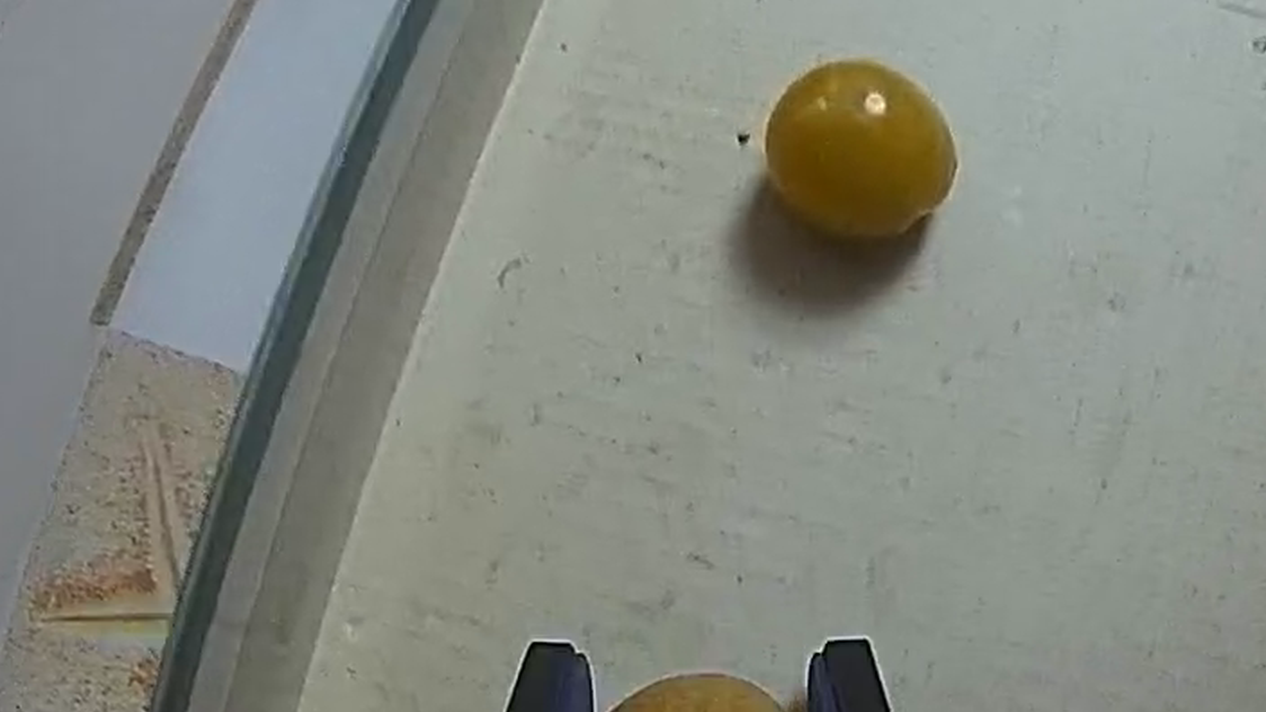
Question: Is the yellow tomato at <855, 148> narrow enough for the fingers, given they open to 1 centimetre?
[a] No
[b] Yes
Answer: a

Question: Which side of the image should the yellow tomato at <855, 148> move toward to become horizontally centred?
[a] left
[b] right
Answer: a

